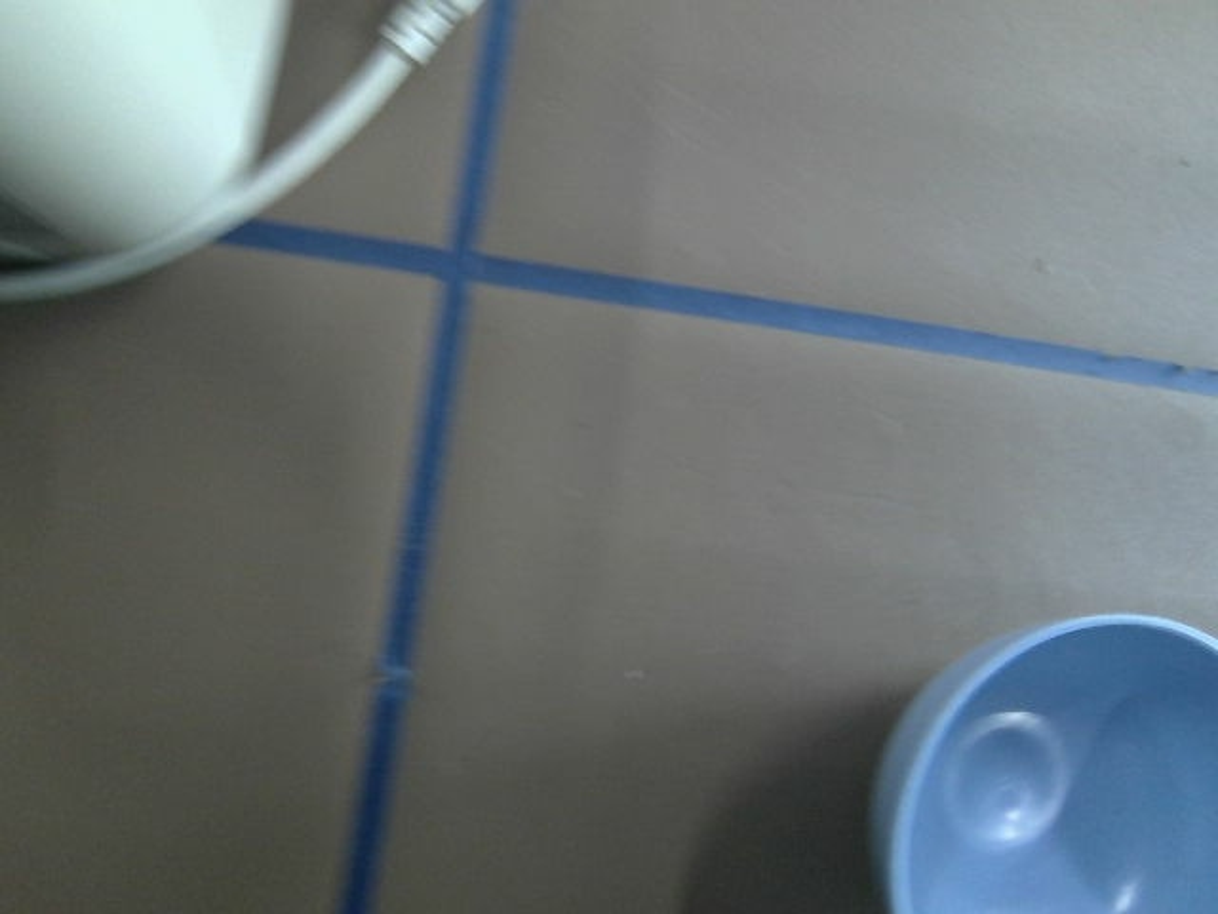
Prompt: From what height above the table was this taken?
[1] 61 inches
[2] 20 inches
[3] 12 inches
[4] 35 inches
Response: 3

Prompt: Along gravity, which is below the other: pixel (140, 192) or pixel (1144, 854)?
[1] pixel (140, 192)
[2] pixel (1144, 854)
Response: 2

